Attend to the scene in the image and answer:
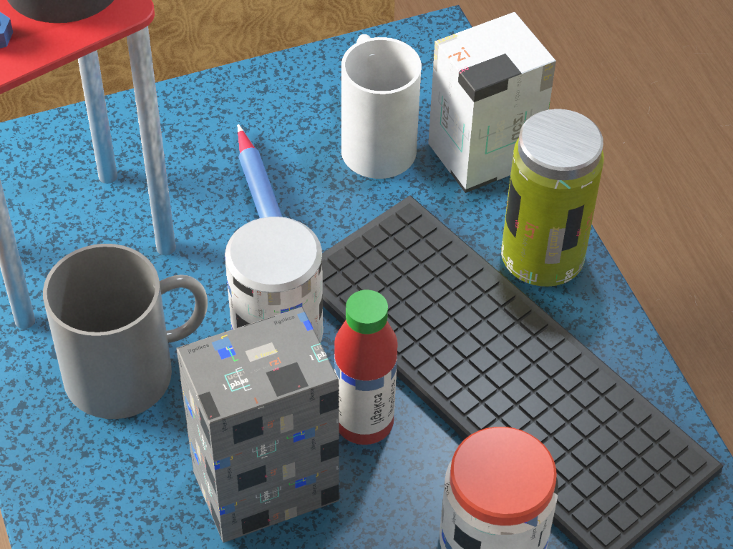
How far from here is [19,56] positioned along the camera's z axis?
1141 millimetres

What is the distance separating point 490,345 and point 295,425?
236mm

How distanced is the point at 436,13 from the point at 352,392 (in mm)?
495

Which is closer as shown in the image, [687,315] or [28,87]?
[28,87]

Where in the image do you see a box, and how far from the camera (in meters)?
[486, 97], 1.339 meters

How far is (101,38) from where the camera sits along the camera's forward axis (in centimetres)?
115.3

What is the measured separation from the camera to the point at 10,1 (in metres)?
1.169

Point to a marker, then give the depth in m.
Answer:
(257, 178), 1.409 m

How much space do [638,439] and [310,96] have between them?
0.460 meters

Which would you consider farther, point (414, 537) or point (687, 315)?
point (687, 315)

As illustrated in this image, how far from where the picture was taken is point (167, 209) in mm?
1335

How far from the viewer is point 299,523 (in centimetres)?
122.3

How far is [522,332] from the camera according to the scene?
4.310 ft

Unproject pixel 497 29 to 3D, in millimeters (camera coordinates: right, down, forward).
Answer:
(110, -206, 1370)

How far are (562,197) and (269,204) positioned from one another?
0.266 m

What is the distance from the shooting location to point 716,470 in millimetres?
1242

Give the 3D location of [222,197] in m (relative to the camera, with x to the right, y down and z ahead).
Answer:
(-0.126, -0.067, 1.420)

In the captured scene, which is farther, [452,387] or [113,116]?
[113,116]

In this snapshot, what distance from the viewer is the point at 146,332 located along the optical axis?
121.5 cm
